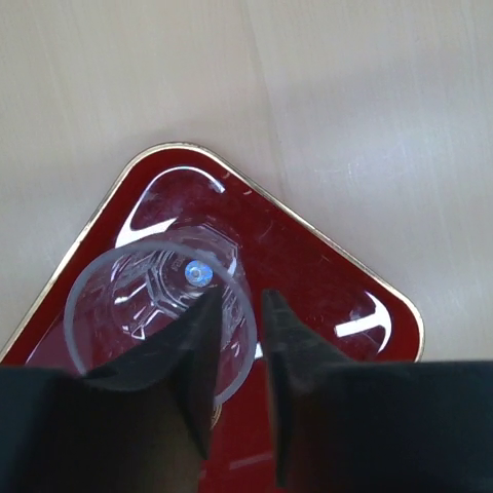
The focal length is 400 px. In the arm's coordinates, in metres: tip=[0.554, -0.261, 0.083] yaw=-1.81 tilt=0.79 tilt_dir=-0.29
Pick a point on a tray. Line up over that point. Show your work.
Tray: pixel (337, 271)
Going straight down, the gripper lands at: (240, 277)
Error right in the picture ≈ 0.046 m
Error up in the picture ≈ 0.002 m
Picture right, in the arm's axes = (cos(yaw), sin(yaw)) = (cos(-1.81), sin(-1.81)) = (-0.237, -0.972)
Picture up, in the arm's axes = (-sin(yaw), cos(yaw)) = (0.972, -0.237)
Move = error right × picture right + error up × picture up = 0.046 × (-0.237, -0.972) + 0.002 × (0.972, -0.237) = (-0.009, -0.045) m
Target = tip + move = (0.554, -0.261) + (-0.009, -0.045) = (0.545, -0.306) m
Length of the move = √((-0.009)² + (-0.045)²) = 0.046 m
Lined up already (within 0.02 m)? 0.046 ≥ 0.02, so no
